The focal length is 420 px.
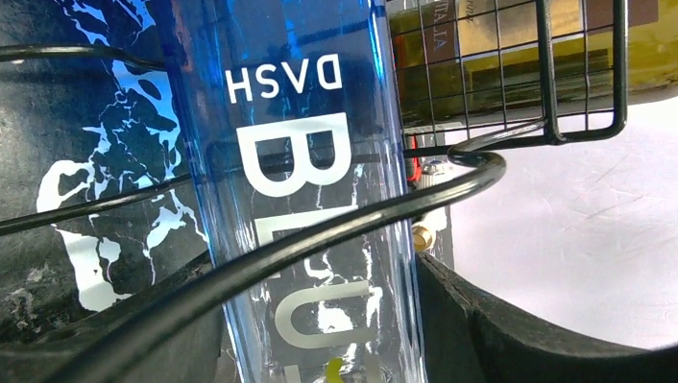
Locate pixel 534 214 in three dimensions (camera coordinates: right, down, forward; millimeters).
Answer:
(271, 32, 577)

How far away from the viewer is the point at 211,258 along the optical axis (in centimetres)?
12.1

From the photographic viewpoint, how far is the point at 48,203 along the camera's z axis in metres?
0.117

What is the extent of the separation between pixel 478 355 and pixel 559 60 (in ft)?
0.587

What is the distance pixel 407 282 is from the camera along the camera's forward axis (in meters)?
0.121

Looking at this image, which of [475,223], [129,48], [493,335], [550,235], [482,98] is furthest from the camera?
[475,223]

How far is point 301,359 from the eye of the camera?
0.118 m

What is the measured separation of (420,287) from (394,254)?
14mm

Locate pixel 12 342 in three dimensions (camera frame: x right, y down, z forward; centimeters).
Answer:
(-8.6, 4.0, 10.5)

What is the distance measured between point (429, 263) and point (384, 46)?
0.063 m

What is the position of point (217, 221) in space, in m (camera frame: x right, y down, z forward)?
(-0.034, 0.008, 0.116)

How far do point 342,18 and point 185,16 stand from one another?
0.132ft

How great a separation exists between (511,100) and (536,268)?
0.434 m

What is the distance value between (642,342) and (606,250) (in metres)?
0.131

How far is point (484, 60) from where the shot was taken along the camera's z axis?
21.9cm

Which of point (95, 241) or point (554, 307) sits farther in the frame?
point (554, 307)

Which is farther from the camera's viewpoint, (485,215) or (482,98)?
(485,215)

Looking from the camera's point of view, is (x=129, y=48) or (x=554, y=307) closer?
(x=129, y=48)

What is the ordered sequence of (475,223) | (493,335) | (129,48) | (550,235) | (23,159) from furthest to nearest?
(475,223)
(550,235)
(129,48)
(23,159)
(493,335)

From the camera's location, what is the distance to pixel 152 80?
0.498 feet

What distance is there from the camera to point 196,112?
11.1 centimetres

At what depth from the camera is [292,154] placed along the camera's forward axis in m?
0.114

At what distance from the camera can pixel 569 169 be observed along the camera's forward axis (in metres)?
0.553
